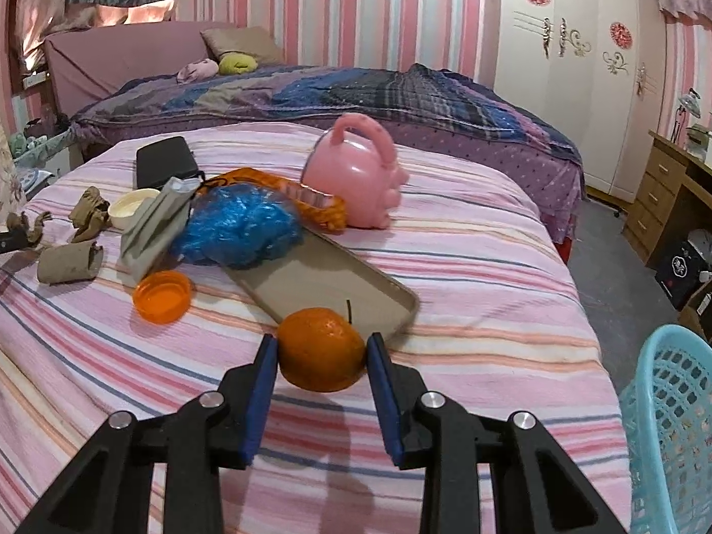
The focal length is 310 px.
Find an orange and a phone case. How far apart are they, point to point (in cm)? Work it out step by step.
Orange: at (322, 351), depth ≈ 11.5 cm
Phone case: at (319, 277), depth ≈ 21.1 cm
Offset across the image ≈ 2.2 cm
Depth offset = 21.1 − 11.5 = 9.6 cm
Straight-line distance = √(offset across the image² + depth offset²) = √(2.2² + 9.6²) = 9.8 cm
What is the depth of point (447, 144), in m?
0.75
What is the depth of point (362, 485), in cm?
10.7
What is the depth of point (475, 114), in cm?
75.8
